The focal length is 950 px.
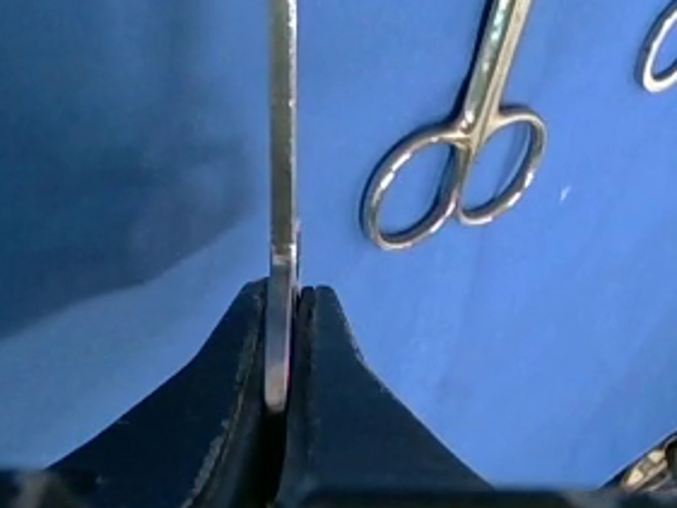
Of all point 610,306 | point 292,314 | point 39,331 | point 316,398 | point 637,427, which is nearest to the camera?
point 316,398

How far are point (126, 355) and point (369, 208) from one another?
2.13 inches

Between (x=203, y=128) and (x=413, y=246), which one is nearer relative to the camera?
(x=203, y=128)

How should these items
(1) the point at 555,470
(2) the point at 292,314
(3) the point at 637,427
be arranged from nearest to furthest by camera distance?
(2) the point at 292,314, (1) the point at 555,470, (3) the point at 637,427

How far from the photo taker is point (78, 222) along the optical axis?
139mm

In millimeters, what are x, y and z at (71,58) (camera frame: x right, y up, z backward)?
(-34, 25, -120)

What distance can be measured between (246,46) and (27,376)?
0.063 meters

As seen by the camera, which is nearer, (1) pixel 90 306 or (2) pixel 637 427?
(1) pixel 90 306

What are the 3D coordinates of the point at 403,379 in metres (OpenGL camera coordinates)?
(0.017, -0.032, -0.245)

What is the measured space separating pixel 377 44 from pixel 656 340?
0.254 metres

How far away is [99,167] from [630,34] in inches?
5.25

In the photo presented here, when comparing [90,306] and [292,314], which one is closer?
[292,314]

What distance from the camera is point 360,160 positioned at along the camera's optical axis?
17.6 cm

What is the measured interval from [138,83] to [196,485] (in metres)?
0.072

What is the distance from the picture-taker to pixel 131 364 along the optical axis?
16.8 centimetres

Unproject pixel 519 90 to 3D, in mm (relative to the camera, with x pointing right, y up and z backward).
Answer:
(38, 34, -197)

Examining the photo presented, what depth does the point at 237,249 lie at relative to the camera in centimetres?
16.8

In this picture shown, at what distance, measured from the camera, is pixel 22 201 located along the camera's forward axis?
0.425 ft

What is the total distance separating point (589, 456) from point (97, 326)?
29.8 cm

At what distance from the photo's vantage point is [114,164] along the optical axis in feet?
0.448

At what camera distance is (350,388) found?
0.328 ft

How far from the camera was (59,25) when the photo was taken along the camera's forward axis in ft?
0.381

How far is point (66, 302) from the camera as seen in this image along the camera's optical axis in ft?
0.483
